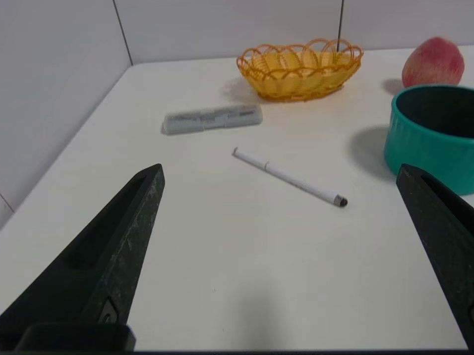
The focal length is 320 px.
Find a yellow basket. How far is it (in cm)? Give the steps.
Location: (292, 72)
Edge pixels: (243, 76), (360, 64)
Apparent size = √((360 - 243)² + (76 - 64)²) = 118 px
Actual size ≈ 16.5 cm
Distance = focal length × actual size / apparent size = 320 × 16.5 / 118 = 44.7 cm
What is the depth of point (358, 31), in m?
0.596
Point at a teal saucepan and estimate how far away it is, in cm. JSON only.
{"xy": [458, 126], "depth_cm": 34.7}
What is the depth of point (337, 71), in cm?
42.8
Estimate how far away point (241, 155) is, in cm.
35.8
